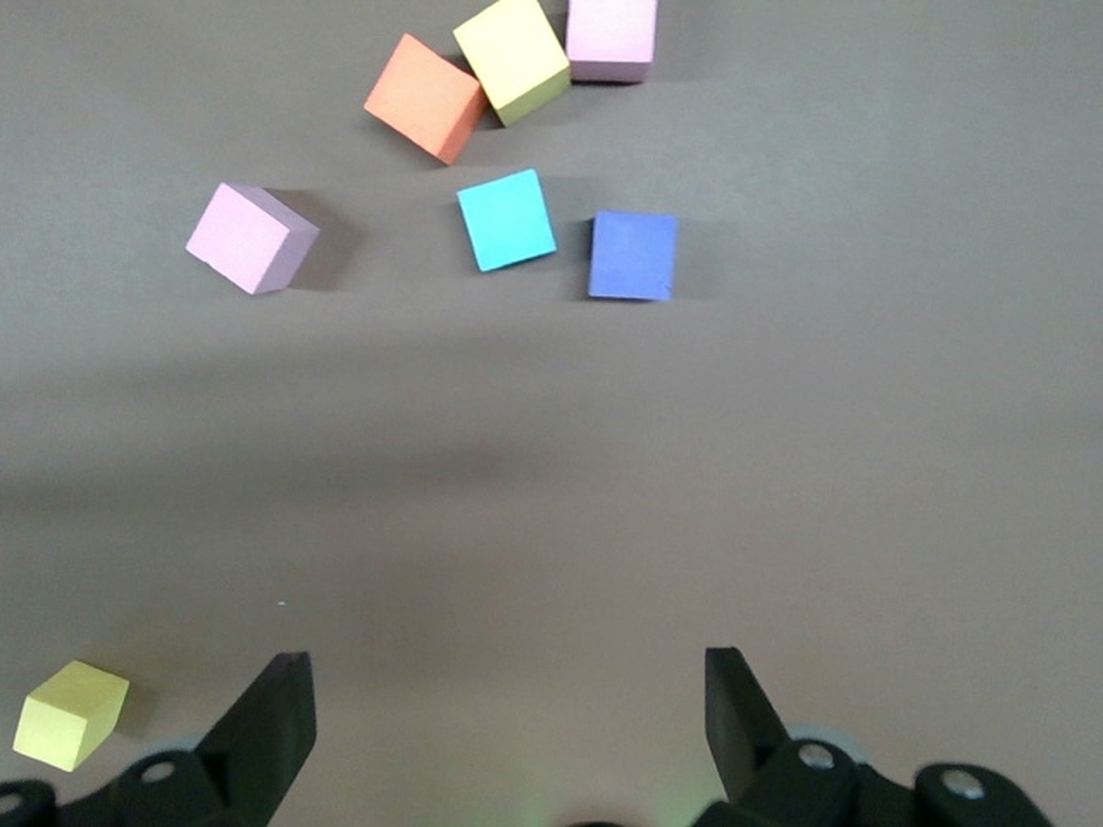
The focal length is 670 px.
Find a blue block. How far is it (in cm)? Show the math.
Location: (504, 211)
Endpoints: (496, 180), (519, 261)
Span in the image = √((519 − 496)² + (261 − 180)²) = 84 px
Real span ≈ 6.0 cm
Depth = focal length × real span / span in the image = 670 × 6.0 / 84 = 47.9 cm
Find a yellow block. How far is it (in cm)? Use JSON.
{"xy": [71, 714], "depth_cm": 61.2}
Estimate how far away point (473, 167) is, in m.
0.54
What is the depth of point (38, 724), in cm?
61.7
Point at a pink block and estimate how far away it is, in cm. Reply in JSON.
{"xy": [250, 236], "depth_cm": 49.4}
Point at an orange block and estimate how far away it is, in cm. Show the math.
Location: (423, 95)
Endpoints: (405, 134), (451, 64)
Span in the image = √((451 − 405)² + (134 − 64)²) = 84 px
Real span ≈ 5.8 cm
Depth = focal length × real span / span in the image = 670 × 5.8 / 84 = 46.3 cm
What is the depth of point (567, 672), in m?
0.64
